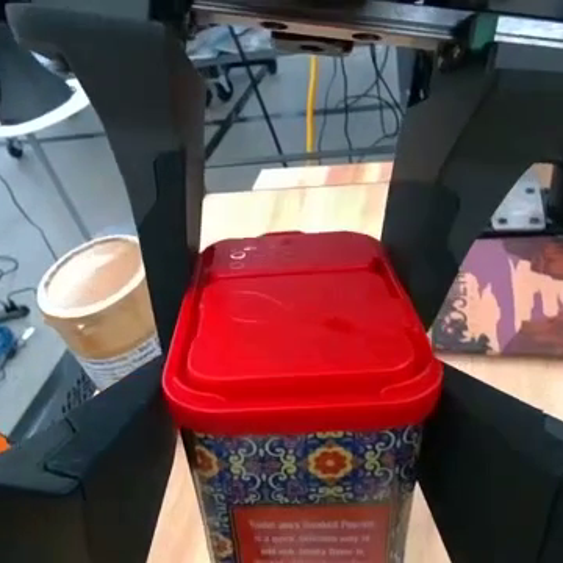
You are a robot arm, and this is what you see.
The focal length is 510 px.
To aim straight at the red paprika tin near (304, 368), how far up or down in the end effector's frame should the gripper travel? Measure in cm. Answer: 1.5 cm up
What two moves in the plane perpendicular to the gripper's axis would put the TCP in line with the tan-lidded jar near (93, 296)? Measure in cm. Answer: 8.2 cm to the left; 2.8 cm down
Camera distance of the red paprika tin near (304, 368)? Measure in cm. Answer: around 8.1 cm
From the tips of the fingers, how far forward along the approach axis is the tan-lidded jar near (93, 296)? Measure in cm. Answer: around 12.0 cm
